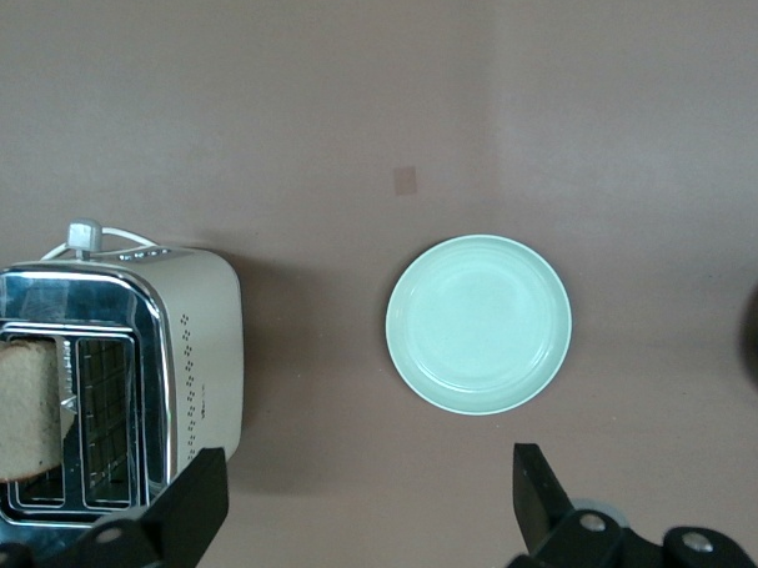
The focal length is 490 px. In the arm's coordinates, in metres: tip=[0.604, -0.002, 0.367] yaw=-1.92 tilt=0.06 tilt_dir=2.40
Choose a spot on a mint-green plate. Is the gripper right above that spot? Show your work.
Mint-green plate: pixel (478, 317)
Spot straight below the gripper: (402, 283)
Error right in the picture ≈ 0.083 m
Error up in the picture ≈ -0.041 m
Picture right, in the arm's axes = (cos(yaw), sin(yaw)) = (cos(-1.92), sin(-1.92)) = (-0.342, -0.940)
Picture up, in the arm's axes = (-sin(yaw), cos(yaw)) = (0.940, -0.342)
Move = error right × picture right + error up × picture up = 0.083 × (-0.342, -0.940) + (-0.041) × (0.940, -0.342) = (-0.067, -0.064) m
Goal = tip + move = (0.604, -0.002) + (-0.067, -0.064) = (0.537, -0.066) m
Length of the move = √((-0.067)² + (-0.064)²) = 0.093 m
Lined up (within 0.02 m)? 0.093 ≥ 0.02, so no
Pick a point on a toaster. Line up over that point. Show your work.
Toaster: pixel (142, 318)
Spot straight below the gripper: (402, 283)
Error right in the picture ≈ -0.188 m
Error up in the picture ≈ 0.005 m (measured in the arm's xy plane; from this camera angle, the point appears below the landing spot)
Picture right, in the arm's axes = (cos(yaw), sin(yaw)) = (cos(-1.92), sin(-1.92)) = (-0.342, -0.940)
Picture up, in the arm's axes = (-sin(yaw), cos(yaw)) = (0.940, -0.342)
Move = error right × picture right + error up × picture up = -0.188 × (-0.342, -0.940) + 0.005 × (0.940, -0.342) = (0.069, 0.175) m
Goal = tip + move = (0.604, -0.002) + (0.069, 0.175) = (0.673, 0.173) m
Length of the move = √(0.069² + 0.175²) = 0.188 m
Already lined up (within 0.02 m)? 0.188 ≥ 0.02, so no
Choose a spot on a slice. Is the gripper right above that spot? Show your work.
Slice: pixel (29, 367)
Spot straight below the gripper: (402, 283)
Error right in the picture ≈ -0.273 m
Error up in the picture ≈ -0.029 m
Picture right, in the arm's axes = (cos(yaw), sin(yaw)) = (cos(-1.92), sin(-1.92)) = (-0.342, -0.940)
Picture up, in the arm's axes = (-sin(yaw), cos(yaw)) = (0.940, -0.342)
Move = error right × picture right + error up × picture up = -0.273 × (-0.342, -0.940) + (-0.029) × (0.940, -0.342) = (0.066, 0.267) m
Goal = tip + move = (0.604, -0.002) + (0.066, 0.267) = (0.670, 0.265) m
Length of the move = √(0.066² + 0.267²) = 0.275 m
Lined up (within 0.02 m)? 0.275 ≥ 0.02, so no
